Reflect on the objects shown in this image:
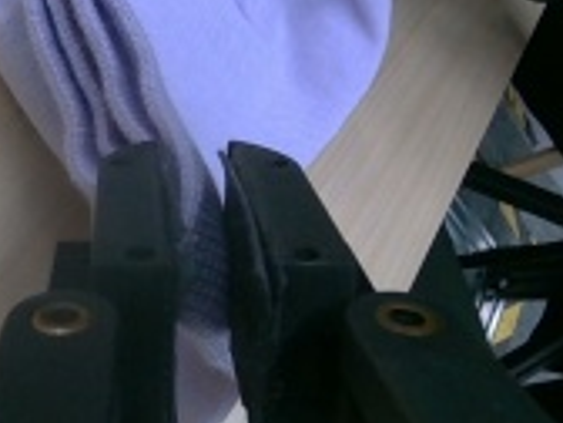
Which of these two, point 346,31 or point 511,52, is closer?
point 346,31

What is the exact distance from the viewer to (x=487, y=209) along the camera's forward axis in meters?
1.735

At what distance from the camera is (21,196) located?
15.8 cm

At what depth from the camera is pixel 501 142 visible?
183.4 centimetres

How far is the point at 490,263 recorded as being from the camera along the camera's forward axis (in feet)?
5.438

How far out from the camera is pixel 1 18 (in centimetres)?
14.7

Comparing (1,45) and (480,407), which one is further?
(1,45)

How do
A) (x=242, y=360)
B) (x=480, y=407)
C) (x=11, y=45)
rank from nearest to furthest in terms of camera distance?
1. (x=480, y=407)
2. (x=242, y=360)
3. (x=11, y=45)

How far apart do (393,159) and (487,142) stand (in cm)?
158.7

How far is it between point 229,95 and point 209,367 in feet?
0.264

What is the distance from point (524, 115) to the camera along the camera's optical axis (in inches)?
76.36

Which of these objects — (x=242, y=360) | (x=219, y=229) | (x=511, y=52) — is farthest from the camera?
(x=511, y=52)

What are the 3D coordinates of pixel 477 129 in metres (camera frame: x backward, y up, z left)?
(-0.306, 0.033, -0.074)

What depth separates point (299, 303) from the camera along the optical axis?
0.263ft

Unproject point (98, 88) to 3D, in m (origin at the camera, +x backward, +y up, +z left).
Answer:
(-0.129, 0.022, 0.033)

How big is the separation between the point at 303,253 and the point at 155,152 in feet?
0.113

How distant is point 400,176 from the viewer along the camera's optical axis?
265 millimetres

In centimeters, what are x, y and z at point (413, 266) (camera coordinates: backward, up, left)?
(-26.3, -1.8, -4.3)

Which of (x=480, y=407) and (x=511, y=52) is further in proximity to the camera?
(x=511, y=52)

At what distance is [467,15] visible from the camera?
1.034 feet

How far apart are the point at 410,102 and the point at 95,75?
0.550 ft

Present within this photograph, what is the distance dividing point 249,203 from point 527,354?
1493mm

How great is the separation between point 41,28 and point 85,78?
0.013 metres
